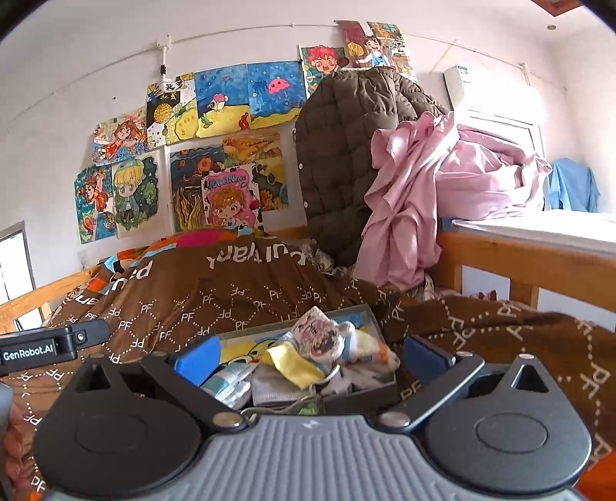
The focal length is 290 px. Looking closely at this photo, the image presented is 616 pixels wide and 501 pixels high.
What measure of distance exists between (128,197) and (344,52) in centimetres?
132.6

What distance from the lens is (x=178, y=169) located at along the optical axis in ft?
3.828

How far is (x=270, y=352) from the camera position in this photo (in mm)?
357

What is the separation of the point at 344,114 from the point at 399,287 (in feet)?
1.913

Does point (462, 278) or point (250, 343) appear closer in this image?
point (462, 278)

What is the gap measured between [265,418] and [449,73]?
1826 mm

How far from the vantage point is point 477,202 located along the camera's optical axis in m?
0.490

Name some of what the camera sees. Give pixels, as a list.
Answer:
- sock box [355, 320]

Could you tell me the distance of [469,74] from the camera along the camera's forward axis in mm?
1149

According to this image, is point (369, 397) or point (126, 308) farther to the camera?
point (126, 308)

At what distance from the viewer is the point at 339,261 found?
3.000ft

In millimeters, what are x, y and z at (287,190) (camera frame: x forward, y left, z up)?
(1269, 114, 349)

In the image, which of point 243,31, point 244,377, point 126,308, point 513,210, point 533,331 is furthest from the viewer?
point 243,31

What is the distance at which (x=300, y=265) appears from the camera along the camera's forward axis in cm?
74.7

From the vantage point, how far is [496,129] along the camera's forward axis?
1382 millimetres

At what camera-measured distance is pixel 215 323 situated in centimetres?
65.5

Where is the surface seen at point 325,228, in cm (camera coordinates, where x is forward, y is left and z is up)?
(92.6, -4.2, 12.7)

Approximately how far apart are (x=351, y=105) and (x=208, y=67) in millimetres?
871
